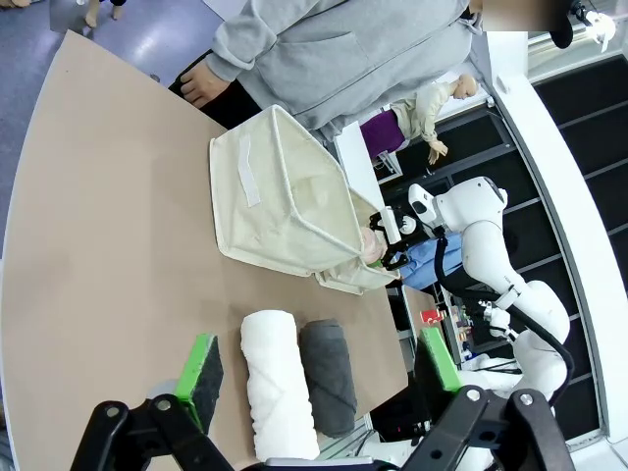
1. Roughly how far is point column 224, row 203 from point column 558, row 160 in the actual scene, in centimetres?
427.1 cm
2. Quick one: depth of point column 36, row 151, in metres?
0.281 m
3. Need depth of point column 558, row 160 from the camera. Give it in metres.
3.414 m
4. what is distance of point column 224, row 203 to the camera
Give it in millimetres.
524 mm
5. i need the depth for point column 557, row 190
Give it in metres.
3.399 m
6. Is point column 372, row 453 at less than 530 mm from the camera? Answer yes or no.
no
